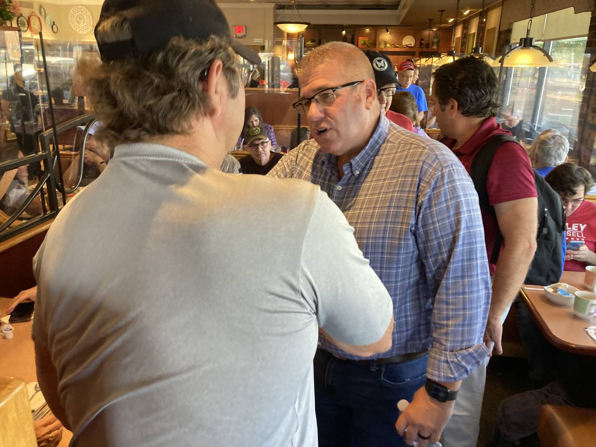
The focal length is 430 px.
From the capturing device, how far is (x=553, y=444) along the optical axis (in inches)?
65.2

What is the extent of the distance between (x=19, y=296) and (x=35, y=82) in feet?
4.90

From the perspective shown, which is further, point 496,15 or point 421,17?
point 421,17

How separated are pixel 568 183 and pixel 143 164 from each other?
9.12 feet

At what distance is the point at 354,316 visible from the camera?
673mm

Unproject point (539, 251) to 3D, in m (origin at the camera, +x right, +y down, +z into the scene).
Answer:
(1.26, 0.15, 2.26)

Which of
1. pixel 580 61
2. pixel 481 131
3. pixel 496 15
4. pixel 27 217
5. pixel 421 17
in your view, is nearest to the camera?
pixel 481 131

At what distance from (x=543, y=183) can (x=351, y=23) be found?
11.3 meters

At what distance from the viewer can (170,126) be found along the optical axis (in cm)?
61

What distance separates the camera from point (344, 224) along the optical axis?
0.61 m

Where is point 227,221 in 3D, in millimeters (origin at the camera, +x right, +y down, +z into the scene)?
(-88, -3, 540)

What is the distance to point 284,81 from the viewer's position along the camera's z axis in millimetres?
5363

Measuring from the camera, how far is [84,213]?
58 centimetres

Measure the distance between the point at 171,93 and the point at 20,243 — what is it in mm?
2122

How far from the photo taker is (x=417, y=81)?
8188mm

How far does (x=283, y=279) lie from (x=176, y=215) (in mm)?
160

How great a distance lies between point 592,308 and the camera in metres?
2.01

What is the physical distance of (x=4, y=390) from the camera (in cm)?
30

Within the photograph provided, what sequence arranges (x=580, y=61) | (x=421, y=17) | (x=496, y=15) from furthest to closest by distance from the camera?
(x=421, y=17) > (x=496, y=15) > (x=580, y=61)

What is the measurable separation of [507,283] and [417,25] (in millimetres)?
12210

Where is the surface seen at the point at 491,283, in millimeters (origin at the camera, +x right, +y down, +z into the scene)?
(801, 247, 1781)

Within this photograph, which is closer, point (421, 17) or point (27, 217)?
point (27, 217)

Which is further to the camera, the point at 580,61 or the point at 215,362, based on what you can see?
the point at 580,61
